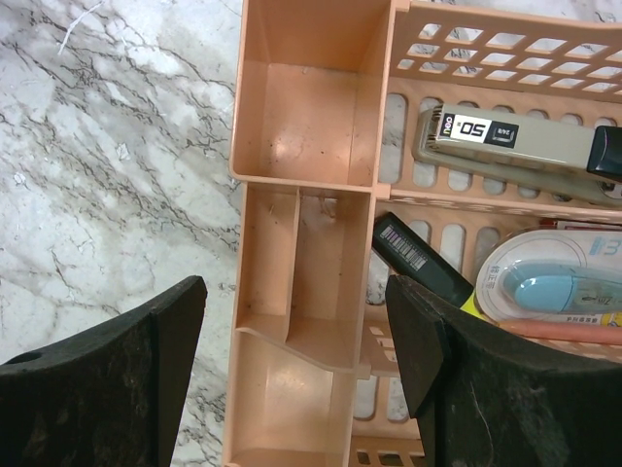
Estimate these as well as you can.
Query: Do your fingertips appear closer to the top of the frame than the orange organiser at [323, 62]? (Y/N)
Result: N
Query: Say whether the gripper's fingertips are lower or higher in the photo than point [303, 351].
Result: higher
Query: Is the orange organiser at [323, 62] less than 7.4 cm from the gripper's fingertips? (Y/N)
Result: N
